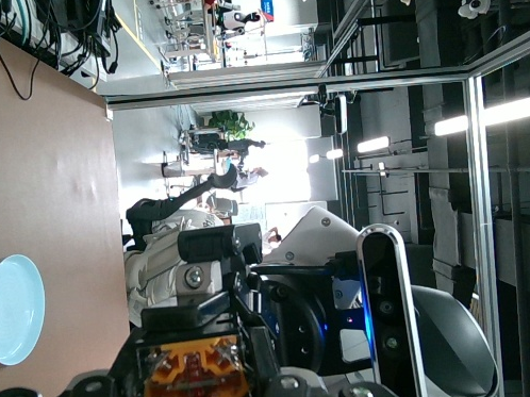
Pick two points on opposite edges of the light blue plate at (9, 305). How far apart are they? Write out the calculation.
True size ≈ 18.2 cm
Edge pixels: (9, 257), (9, 364)
Apparent size = 364 - 257 = 107 px
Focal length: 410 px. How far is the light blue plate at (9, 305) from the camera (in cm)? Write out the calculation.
Distance from the camera = focal length · true size / apparent size = 410 · 18.2 / 107 = 69.7 cm
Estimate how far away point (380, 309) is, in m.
0.232
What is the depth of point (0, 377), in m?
0.694
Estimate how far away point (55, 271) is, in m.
0.929
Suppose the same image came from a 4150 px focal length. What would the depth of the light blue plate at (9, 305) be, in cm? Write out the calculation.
Distance from the camera = focal length · true size / apparent size = 4150 · 18.2 / 107 = 705.9 cm
